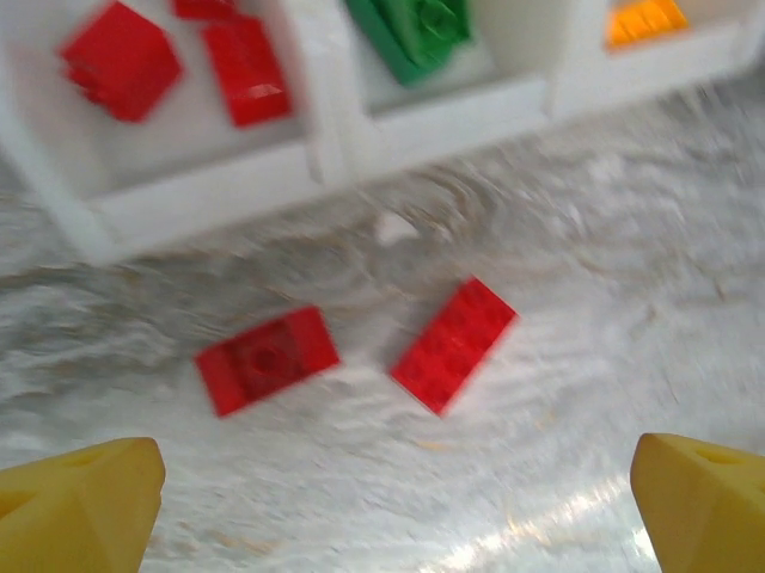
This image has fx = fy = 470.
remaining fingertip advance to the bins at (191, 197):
13 cm
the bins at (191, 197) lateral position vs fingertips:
9 cm to the left
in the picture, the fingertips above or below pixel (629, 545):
above
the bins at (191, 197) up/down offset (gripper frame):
2 cm up
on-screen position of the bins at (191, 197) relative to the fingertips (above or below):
above
